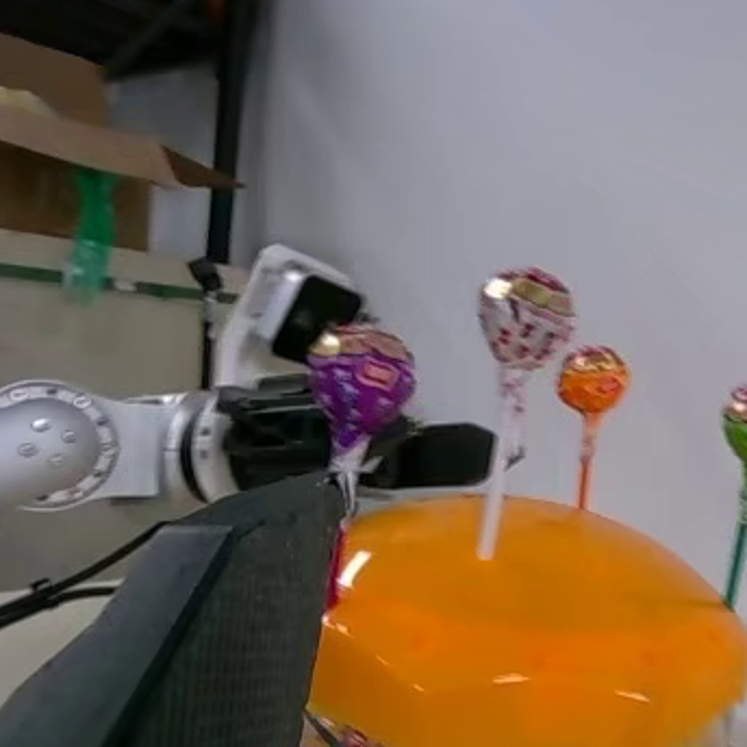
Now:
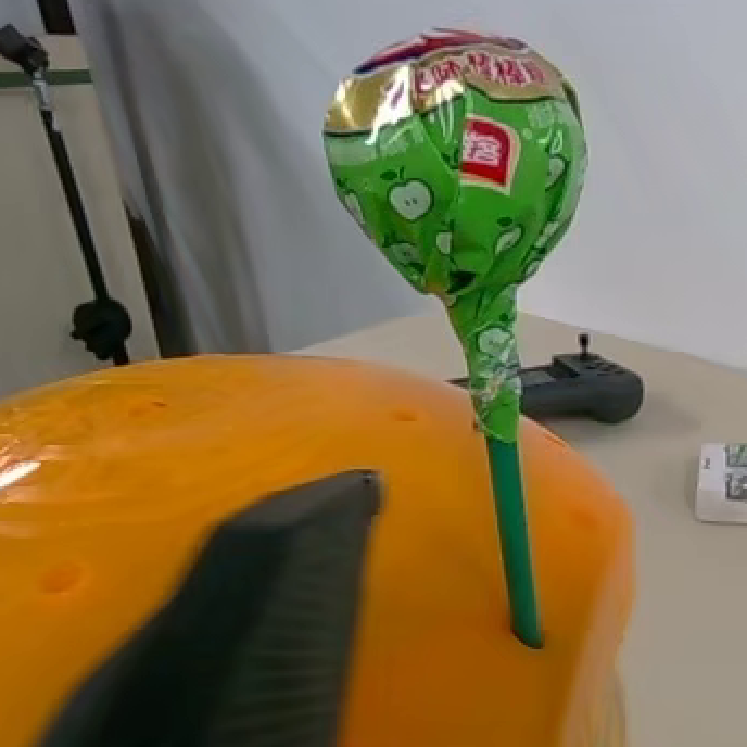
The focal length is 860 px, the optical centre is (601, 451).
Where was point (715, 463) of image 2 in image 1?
out of view
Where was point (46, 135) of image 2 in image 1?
[200, 341]
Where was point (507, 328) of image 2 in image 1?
moved
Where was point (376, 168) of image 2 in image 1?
moved
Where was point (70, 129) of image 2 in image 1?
[219, 339]
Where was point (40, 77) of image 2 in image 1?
[213, 295]
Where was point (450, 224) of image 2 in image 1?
moved
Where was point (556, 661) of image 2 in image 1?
moved
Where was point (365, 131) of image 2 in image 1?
moved
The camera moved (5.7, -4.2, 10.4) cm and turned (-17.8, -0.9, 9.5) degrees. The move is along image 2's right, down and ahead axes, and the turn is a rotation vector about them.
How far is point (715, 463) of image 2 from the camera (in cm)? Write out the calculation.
In image 1: out of view, so can't triangulate
Depth by eye ~ 52.1 cm
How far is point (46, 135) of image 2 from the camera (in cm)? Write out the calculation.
In image 1: (200, 341)
Lens distortion: small
Without the rotation = (200, 341) rotated by (17.8, 0.9, -9.5) degrees = (148, 127)
Shift in x = 148 - 46 = 102 px
Pixels from centre = 148 - 601 = -453 px
Depth = (focal length * move right - pixels from centre * move ahead) / shift = (860 * 5.7 - (-453) * 10.4) / 102 = (4902 - (-4711.2)) / 102 = 9613.2 / 102 = 94.2 cm
